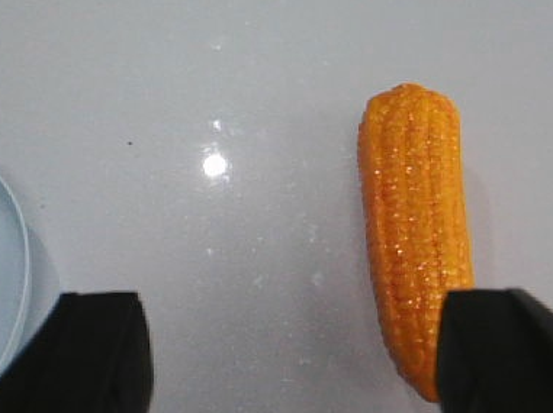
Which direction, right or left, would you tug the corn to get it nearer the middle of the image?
left
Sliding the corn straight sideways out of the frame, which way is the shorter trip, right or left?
right
